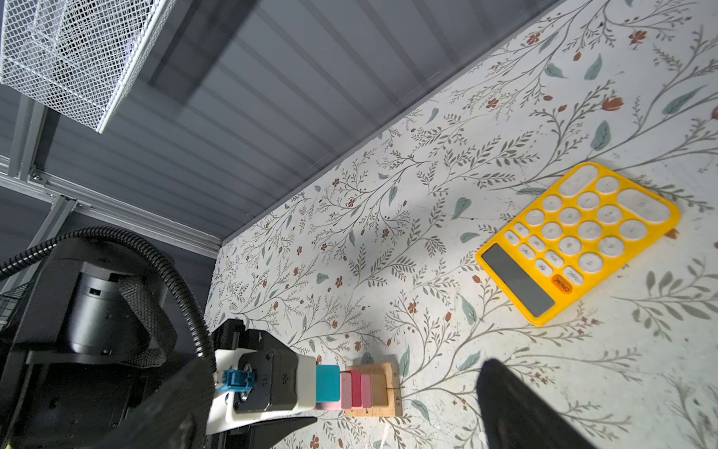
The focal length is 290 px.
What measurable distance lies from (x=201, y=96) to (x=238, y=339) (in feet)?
1.407

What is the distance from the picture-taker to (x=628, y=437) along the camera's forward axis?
22.5 cm

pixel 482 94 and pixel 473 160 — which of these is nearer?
pixel 473 160

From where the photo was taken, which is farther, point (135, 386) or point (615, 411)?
point (615, 411)

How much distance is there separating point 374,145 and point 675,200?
0.387 m

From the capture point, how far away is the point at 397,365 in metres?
0.361

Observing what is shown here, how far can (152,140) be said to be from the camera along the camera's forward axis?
0.576 m

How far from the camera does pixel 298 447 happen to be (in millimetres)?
417

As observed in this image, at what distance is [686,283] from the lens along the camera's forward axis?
0.230 metres

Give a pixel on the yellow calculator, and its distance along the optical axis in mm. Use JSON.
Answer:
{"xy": [577, 242], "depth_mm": 269}

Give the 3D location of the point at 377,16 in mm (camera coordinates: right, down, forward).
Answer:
(26, -280, 406)

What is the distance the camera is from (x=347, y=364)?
0.411 metres

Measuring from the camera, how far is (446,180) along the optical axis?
1.324 ft

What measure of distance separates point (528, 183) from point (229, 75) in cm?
46.8

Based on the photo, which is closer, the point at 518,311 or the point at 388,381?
the point at 518,311

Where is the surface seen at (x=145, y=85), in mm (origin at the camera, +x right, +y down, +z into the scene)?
(-368, -225, 474)

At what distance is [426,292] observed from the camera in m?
0.368

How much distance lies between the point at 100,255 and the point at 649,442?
15.18 inches
